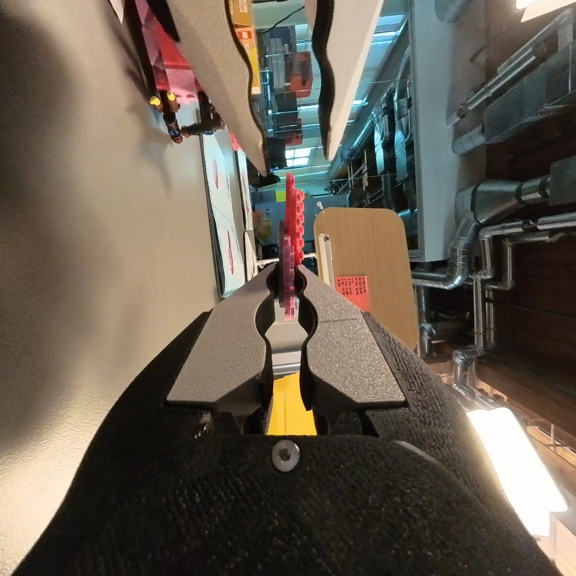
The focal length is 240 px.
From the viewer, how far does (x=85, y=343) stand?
8.6 cm

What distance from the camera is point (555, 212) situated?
2.17m

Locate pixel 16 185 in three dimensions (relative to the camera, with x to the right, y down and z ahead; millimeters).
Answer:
(-77, -29, 69)

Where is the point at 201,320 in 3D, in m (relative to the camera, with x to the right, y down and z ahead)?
(-0.033, 0.012, 0.092)

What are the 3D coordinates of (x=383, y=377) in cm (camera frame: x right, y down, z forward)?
(2.8, 2.6, 7.0)

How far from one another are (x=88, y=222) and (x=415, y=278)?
12.040 ft

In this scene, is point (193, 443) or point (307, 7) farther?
point (307, 7)

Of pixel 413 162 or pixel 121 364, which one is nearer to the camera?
pixel 121 364

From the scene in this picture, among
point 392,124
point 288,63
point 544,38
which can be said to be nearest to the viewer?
point 544,38

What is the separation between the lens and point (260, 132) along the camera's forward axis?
0.11 metres

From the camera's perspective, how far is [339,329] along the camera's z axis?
88 millimetres

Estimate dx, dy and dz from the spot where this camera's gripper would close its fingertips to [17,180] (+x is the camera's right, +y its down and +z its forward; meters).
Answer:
(-0.077, -0.017, -0.084)

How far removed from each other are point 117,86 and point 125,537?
17.3 cm

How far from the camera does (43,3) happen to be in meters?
0.08

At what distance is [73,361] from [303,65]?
4528 mm

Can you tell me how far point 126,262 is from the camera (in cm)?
11.3

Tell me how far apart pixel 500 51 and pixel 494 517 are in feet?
13.01

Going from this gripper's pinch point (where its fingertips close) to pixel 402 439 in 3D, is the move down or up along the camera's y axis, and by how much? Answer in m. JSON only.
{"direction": "down", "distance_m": 0.049}

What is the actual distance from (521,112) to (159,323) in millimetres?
2971

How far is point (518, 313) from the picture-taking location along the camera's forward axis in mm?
2751

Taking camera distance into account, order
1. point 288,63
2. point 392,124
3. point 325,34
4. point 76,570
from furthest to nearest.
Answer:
point 392,124 > point 288,63 > point 325,34 > point 76,570

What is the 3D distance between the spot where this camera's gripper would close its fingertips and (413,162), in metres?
4.17

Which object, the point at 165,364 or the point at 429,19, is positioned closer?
the point at 165,364

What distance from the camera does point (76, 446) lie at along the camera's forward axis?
79mm

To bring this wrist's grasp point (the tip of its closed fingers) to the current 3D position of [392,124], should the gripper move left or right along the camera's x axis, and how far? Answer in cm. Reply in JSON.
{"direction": "right", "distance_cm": 171.9}

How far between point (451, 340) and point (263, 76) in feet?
14.77

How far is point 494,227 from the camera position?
91.69 inches
